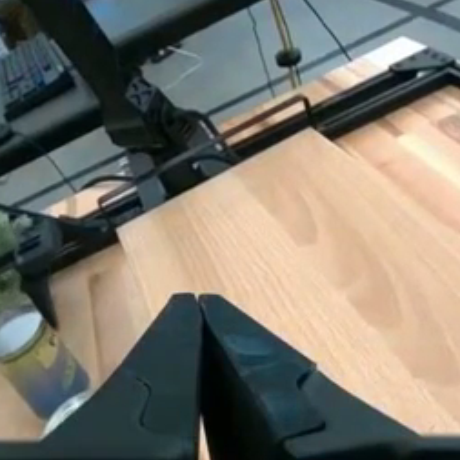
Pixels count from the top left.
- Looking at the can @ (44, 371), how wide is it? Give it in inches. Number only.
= 2.2
